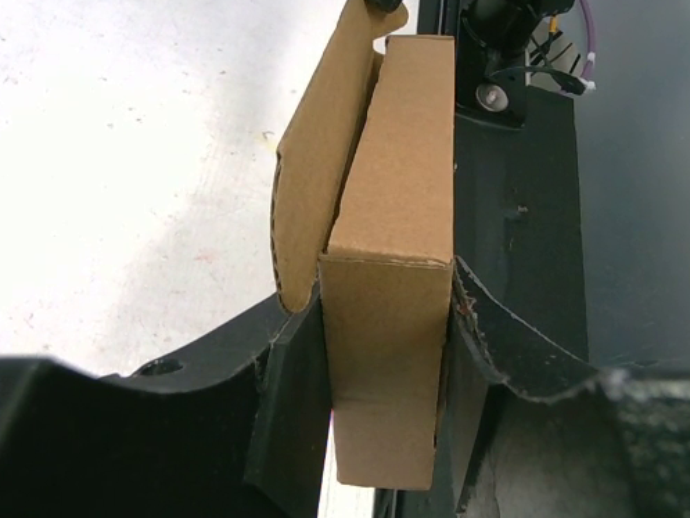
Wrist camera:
Give me a length estimate for the brown cardboard paper box at (363, 190). [inches] Digits only.
Answer:
5.8
Estimate the camera's range to the brown cardboard paper box at (363, 190). [inches] Digits only.
Answer:
4.6
